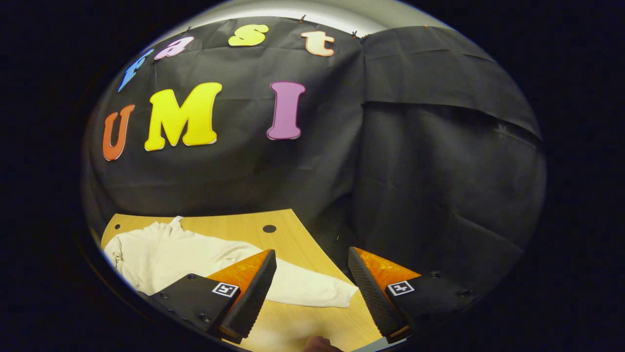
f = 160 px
[request] Quick one: depth of the spot at (x=379, y=240)?
[reply] ~27.1 inches
[request] From where this photo was taken, how far away is the spot at (x=417, y=190)?
[reply] ~20.5 inches
[request] depth from camera for the spot at (x=308, y=245)
[reply] ~19.9 inches
